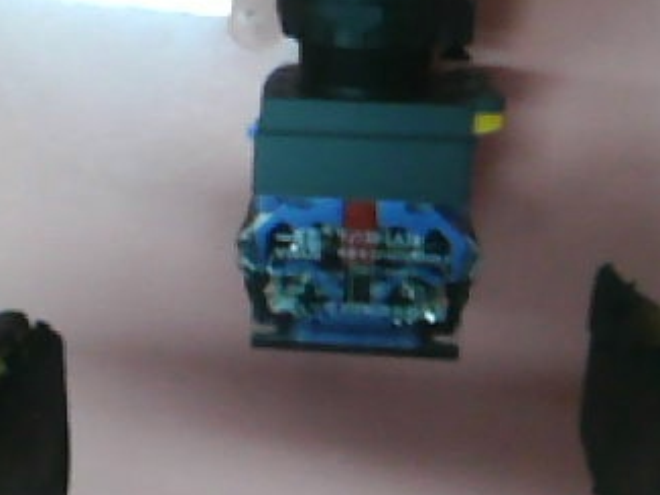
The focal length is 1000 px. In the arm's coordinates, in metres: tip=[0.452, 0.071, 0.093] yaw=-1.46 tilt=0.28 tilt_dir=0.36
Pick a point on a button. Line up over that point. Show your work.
Button: at (362, 130)
Where the gripper would land: (338, 296)
Gap right in the picture: about 0.004 m
Gap up in the picture: about 0.025 m
Picture right, in the arm's axes = (cos(yaw), sin(yaw)) = (cos(-1.46), sin(-1.46)) = (0.111, -0.994)
Picture up, in the arm's axes = (-sin(yaw), cos(yaw)) = (0.994, 0.111)
Move = gap right * picture right + gap up * picture up = 0.004 * (0.111, -0.994) + 0.025 * (0.994, 0.111) = (0.025, -0.001) m
Goal = tip + move = (0.452, 0.071) + (0.025, -0.001) = (0.477, 0.070) m
Distance to move = sqrt(0.025^2 + (-0.001)^2) = 0.025 m
Already lined up (within 0.02 m)? 0.025 >= 0.02, so no
